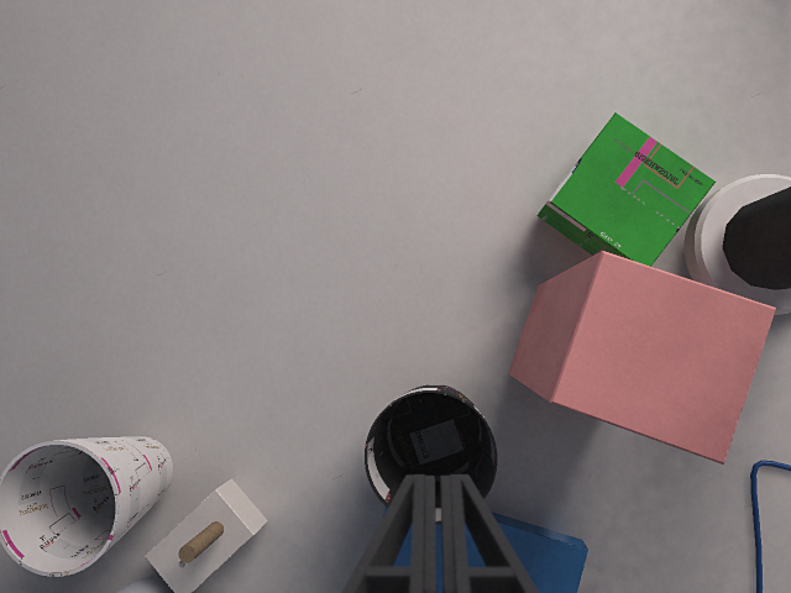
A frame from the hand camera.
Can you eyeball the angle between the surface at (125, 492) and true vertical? approximately 7°
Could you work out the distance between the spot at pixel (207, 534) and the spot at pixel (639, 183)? approximately 336 mm
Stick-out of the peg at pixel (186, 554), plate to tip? approximately 45 mm
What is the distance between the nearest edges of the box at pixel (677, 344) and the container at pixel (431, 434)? approximately 27 mm
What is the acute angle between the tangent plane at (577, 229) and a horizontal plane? approximately 89°
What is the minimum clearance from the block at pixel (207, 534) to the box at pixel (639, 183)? approximately 277 mm
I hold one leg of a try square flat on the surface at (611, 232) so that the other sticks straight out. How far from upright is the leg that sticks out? approximately 0°
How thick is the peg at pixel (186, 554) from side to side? approximately 10 mm
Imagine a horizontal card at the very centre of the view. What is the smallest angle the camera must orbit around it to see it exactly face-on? approximately 6°
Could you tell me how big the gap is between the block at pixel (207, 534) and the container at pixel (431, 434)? approximately 99 mm
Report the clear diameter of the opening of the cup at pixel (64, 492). approximately 69 mm
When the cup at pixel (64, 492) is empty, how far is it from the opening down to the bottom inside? approximately 91 mm
